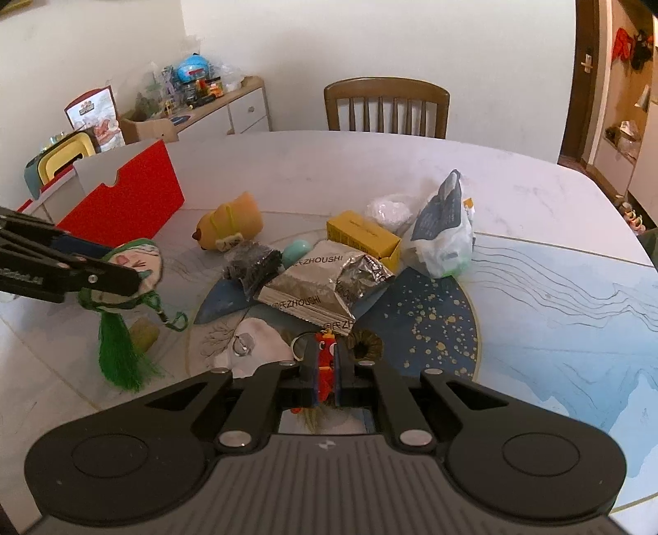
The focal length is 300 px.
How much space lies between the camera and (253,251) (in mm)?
278

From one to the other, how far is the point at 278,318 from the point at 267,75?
3.948 feet

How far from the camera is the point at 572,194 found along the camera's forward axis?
1.179ft

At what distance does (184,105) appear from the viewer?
92.7cm

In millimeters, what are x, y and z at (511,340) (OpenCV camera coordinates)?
(149, 54, 210)

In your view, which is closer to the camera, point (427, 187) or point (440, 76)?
point (427, 187)

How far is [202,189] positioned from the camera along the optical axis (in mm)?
451

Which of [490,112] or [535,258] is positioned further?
[490,112]

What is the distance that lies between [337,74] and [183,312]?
43.90 inches

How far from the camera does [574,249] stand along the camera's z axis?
0.276m

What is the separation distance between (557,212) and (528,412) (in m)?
0.402

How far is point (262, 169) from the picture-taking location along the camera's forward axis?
475 mm

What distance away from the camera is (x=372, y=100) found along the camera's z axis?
0.994m

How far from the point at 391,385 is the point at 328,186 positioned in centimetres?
36.2

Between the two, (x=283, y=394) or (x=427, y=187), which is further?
(x=427, y=187)

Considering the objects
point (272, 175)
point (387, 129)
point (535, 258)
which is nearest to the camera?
point (535, 258)

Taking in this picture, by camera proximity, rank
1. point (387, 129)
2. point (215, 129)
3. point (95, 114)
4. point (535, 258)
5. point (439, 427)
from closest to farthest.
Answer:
point (439, 427), point (535, 258), point (95, 114), point (215, 129), point (387, 129)

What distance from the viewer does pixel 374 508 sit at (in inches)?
1.46

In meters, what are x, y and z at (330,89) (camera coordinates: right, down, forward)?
(0.016, -0.656, 0.952)

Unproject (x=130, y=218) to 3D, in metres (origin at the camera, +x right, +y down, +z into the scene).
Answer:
(-0.243, -0.069, 0.322)

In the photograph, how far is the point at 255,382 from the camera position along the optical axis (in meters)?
0.079

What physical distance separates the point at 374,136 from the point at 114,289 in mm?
513

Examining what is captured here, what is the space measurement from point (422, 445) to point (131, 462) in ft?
0.186
